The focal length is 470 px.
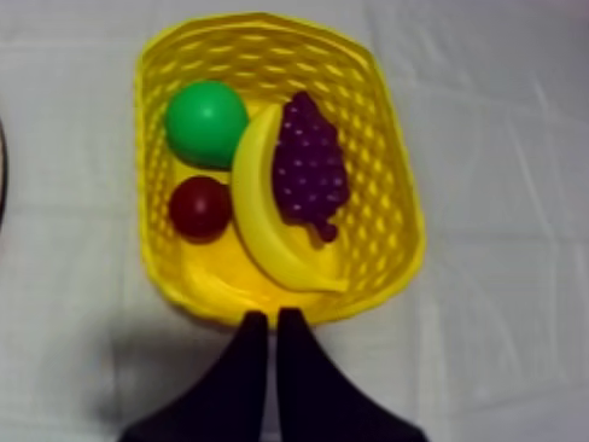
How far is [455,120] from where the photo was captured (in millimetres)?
460

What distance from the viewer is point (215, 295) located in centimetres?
34.2

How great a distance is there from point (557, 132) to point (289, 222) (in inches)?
14.36

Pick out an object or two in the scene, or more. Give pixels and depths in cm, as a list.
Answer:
- latticed basket (404, 233): 31.3 cm
- small red fruit (202, 207): 32.3 cm
- banana (264, 221): 33.6 cm
- round green fruit (208, 123): 33.2 cm

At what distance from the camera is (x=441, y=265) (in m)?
0.402

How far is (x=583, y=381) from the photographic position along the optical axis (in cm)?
40.4

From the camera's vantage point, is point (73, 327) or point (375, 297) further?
point (73, 327)

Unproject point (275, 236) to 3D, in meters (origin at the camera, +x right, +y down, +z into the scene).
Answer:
(-0.013, 0.011, 0.337)

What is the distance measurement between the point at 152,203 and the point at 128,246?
0.264ft

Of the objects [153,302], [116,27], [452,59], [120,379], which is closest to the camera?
[120,379]

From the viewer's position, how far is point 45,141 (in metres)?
0.350

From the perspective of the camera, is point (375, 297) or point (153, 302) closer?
point (375, 297)

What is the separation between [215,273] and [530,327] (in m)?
0.300

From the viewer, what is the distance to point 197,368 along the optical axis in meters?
0.327

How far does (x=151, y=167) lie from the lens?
11.44 inches

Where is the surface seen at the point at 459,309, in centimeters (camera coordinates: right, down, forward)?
(14.6, 7.8, 39.3)

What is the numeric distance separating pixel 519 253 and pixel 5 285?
46.2cm

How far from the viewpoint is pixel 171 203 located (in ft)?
1.069
